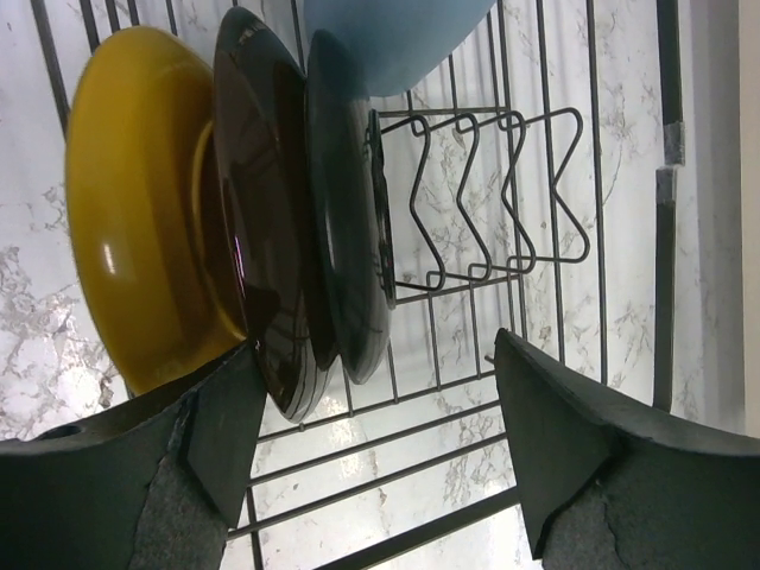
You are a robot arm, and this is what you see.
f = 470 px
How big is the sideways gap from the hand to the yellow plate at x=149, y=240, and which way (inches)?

Left by 2.5 in

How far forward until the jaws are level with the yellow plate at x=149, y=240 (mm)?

~9 mm

